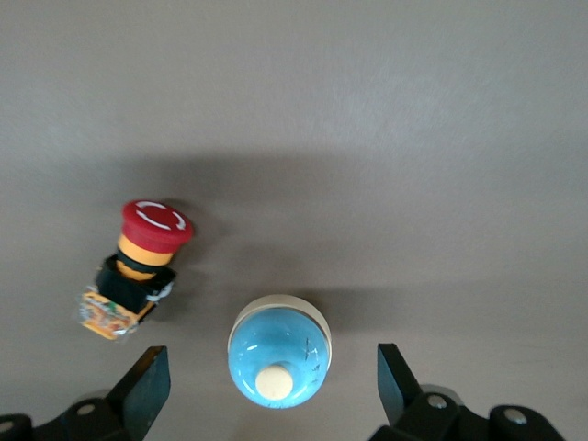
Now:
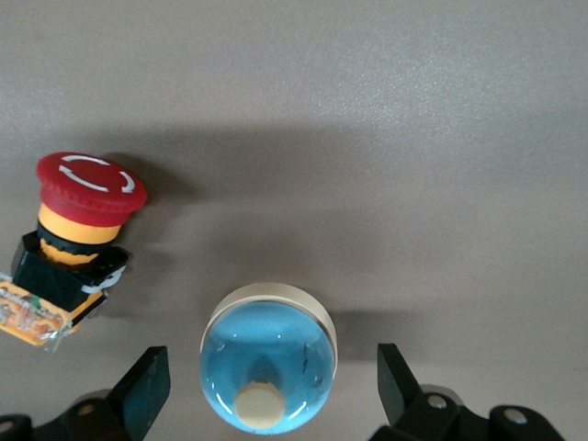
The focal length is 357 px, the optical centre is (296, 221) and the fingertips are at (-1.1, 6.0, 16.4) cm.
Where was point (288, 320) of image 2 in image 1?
[294, 322]
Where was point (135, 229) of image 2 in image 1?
[181, 254]
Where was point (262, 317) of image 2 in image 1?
[275, 320]
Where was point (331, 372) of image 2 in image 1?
[326, 359]
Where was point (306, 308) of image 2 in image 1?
[308, 313]
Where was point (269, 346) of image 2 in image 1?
[281, 340]
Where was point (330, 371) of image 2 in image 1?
[326, 359]
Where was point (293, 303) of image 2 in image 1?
[298, 310]
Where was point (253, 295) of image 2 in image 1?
[268, 303]
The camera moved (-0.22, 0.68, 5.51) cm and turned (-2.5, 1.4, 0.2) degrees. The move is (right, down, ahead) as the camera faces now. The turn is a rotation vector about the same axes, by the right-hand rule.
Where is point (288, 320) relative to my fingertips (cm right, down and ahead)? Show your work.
Same point in image 1: (294, 322)
Lens distortion: small
With the camera's turn undone = (294, 322) rotated by (2.5, -1.4, -0.2) degrees = (286, 305)
Parallax in y = 305 - 320 = -15 px
Pixels from centre = 305 - 221 = 84 px
Depth = (focal length × move down - pixels from centre × move ahead) / parallax = (357 × 0.68 - 84 × 5.51) / (-15) = (242.76 - 462.84) / (-15) = -220.08 / (-15) = 14.7 cm
Right of the camera = (x - centre x) × depth / focal length = (288 - 296) × 14.7 / 357 = -0.3 cm
Down from the camera = (y - centre y) × depth / focal length = (320 - 221) × 14.7 / 357 = 4.1 cm
Offset = (right, down, depth) - fingertips = (-0.3, 4.1, 14.7) - (-1.1, 6.0, 16.4) = (0.8, -1.9, -1.7) cm
Would closing now pinch that exact spot? no
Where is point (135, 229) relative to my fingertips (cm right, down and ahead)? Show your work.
Same point in image 1: (181, 254)
Lens distortion: small
With the camera's turn undone = (181, 254) rotated by (2.5, -1.4, -0.2) degrees = (172, 239)
Parallax in x = 172 - 135 = 37 px
Pixels from centre = 172 - 296 = -124 px
Depth = (focal length × move right - pixels from centre × move ahead) / parallax = (357 × (-0.22) - (-124) × 5.51) / 37 = (-78.54 - (-683.24)) / 37 = 604.7 / 37 = 16.3 cm
Right of the camera = (x - centre x) × depth / focal length = (135 - 296) × 16.3 / 357 = -7.4 cm
Down from the camera = (y - centre y) × depth / focal length = (229 - 221) × 16.3 / 357 = 0.4 cm
Offset = (right, down, depth) - fingertips = (-7.4, 0.4, 16.3) - (-1.1, 6.0, 16.4) = (-6.3, -5.6, -0.1) cm
Would closing now pinch that exact spot? no
